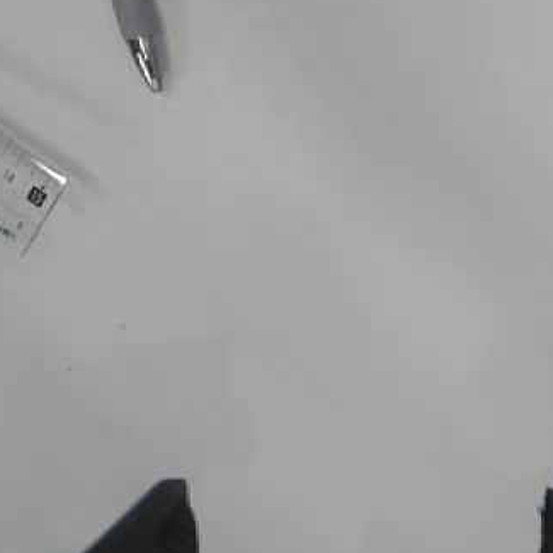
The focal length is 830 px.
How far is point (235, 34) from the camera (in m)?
0.26
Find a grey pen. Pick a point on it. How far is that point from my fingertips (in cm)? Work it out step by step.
Where the fingertips would meet: at (366, 500), depth ≈ 12.1 cm
Grey pen: at (145, 50), depth ≈ 25.3 cm
Ahead = object depth − fingertip depth = 25.3 − 12.1 = 13.2 cm
Right of the fingertips ≈ -6.8 cm
Down from the fingertips ≈ -10.8 cm
Total distance = √(ahead² + right² + down²) = √(13.2² + (-6.8)² + (-10.8)²) = 18.4 cm
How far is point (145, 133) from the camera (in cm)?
26.8
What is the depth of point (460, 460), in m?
0.30
